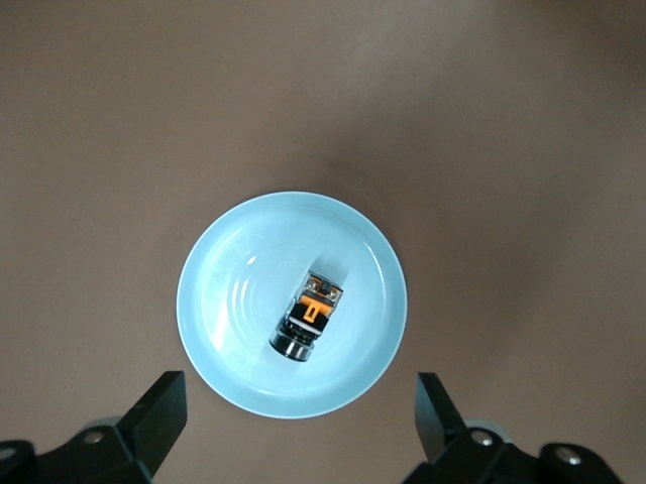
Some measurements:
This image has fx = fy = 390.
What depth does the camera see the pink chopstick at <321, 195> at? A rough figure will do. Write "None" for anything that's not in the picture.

None

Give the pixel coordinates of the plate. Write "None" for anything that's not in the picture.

<223, 303>

